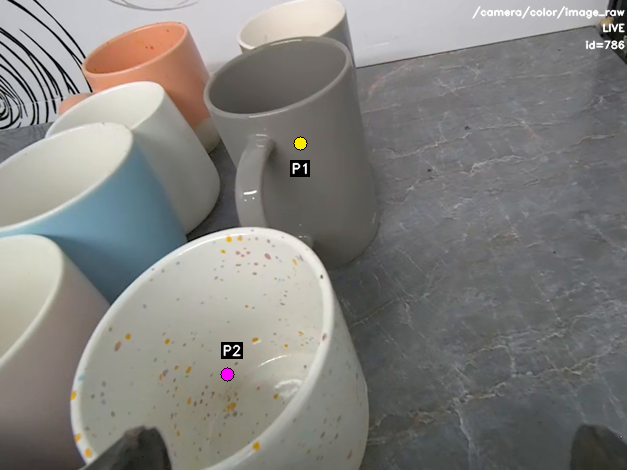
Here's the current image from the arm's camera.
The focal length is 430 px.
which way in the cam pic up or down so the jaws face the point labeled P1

Up

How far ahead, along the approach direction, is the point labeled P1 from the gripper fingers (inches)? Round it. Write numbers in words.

Five inches

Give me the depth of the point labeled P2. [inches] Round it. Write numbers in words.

Nine inches

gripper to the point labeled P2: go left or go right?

Left

